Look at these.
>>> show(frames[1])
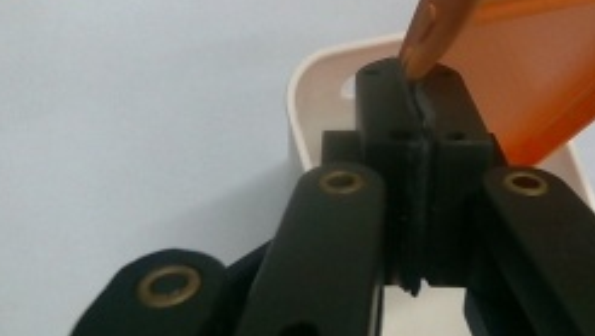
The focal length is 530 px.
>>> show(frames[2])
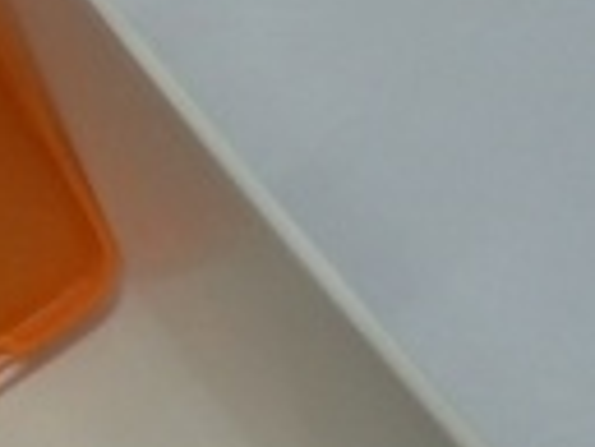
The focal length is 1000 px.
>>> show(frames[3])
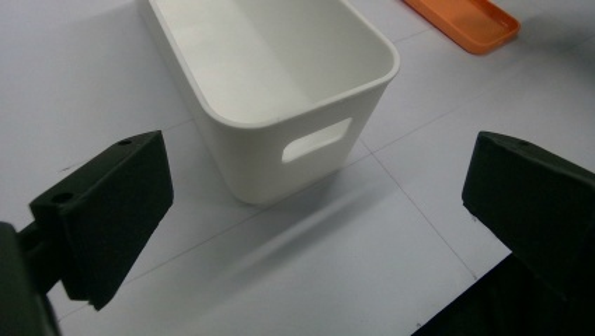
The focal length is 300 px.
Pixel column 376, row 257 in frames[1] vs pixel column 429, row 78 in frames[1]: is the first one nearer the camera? yes
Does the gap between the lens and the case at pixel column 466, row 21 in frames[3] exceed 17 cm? yes
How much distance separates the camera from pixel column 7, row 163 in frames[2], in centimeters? 20.5
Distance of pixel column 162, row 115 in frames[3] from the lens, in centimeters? 23.0
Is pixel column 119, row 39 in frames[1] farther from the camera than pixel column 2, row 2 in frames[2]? yes
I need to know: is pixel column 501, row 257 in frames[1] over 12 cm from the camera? no
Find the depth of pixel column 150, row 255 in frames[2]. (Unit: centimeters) 20.1
